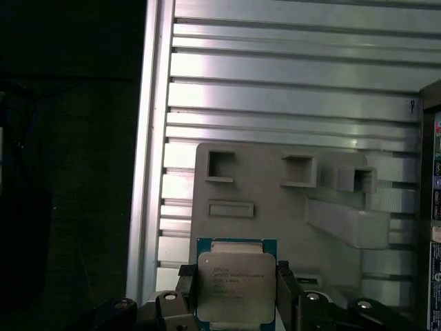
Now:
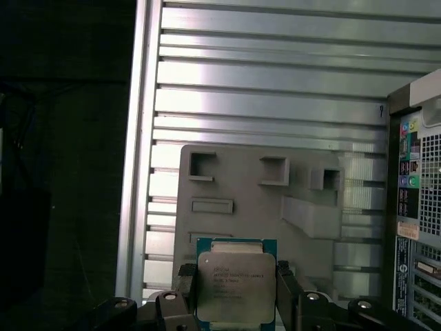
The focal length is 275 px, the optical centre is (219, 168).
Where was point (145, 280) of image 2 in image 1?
[157, 289]
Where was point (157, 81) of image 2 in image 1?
[170, 74]
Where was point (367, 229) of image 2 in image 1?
[397, 234]
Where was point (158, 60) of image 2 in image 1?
[171, 51]
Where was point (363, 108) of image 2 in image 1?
[392, 103]
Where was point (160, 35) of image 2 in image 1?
[174, 24]
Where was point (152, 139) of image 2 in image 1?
[165, 137]
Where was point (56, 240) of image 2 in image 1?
[58, 241]
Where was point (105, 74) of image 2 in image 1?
[107, 71]
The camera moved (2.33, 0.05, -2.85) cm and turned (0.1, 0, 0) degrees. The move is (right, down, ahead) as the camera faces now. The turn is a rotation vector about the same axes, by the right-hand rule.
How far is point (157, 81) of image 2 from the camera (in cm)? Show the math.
In image 1: (170, 74)
Lens distortion: small
Corrected for the turn = (170, 74) rotated by (-0.1, 0, 0) degrees = (170, 75)
Parallax in x = 170 - 157 = 13 px
Pixels from centre = 170 - 219 = -49 px
Depth = (focal length * move right - pixels from centre * move ahead) / parallax = (275 * 2.33 - (-49) * (-2.85)) / 13 = (640.75 - 139.65) / 13 = 501.1 / 13 = 38.5 cm
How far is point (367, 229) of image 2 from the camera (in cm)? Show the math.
In image 1: (397, 234)
Lens distortion: small
Corrected for the turn = (397, 234) rotated by (-0.1, 0, 0) degrees = (397, 235)
Parallax in x = 397 - 367 = 30 px
Pixels from centre = 397 - 219 = 178 px
Depth = (focal length * move right - pixels from centre * move ahead) / parallax = (275 * 2.33 - 178 * (-2.85)) / 30 = (640.75 - (-507.3)) / 30 = 1148.05 / 30 = 38.3 cm
